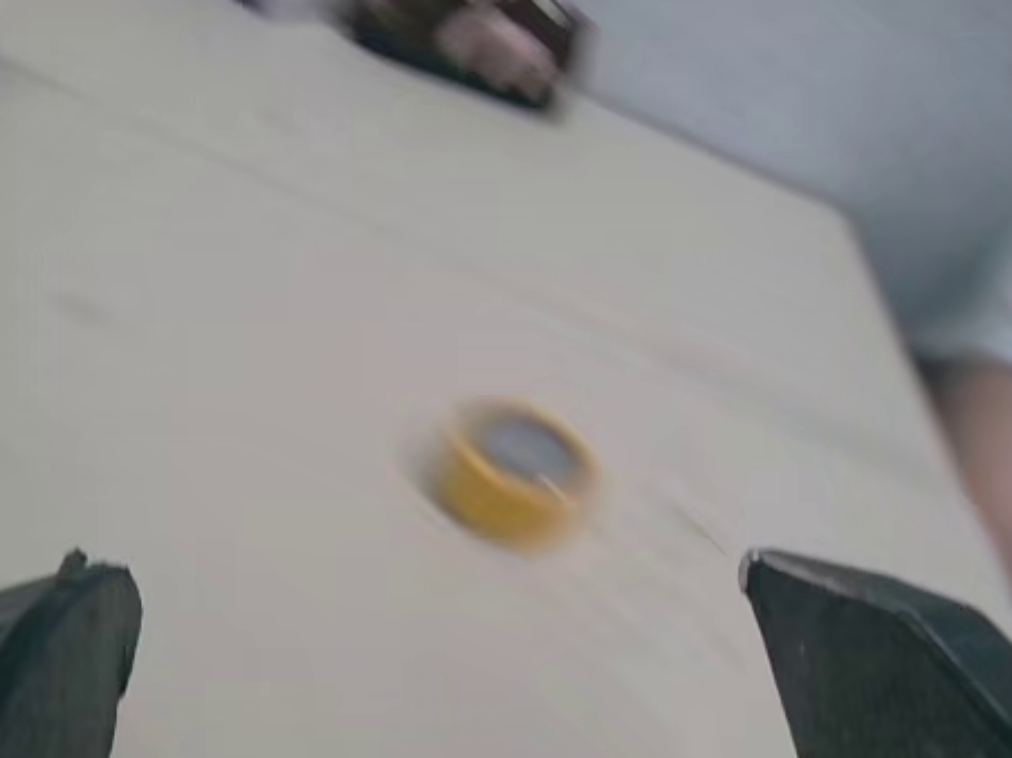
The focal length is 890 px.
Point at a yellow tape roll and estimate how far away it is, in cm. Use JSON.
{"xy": [517, 474], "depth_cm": 26.3}
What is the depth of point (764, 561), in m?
0.10
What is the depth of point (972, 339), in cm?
59.1
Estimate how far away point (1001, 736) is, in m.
0.06
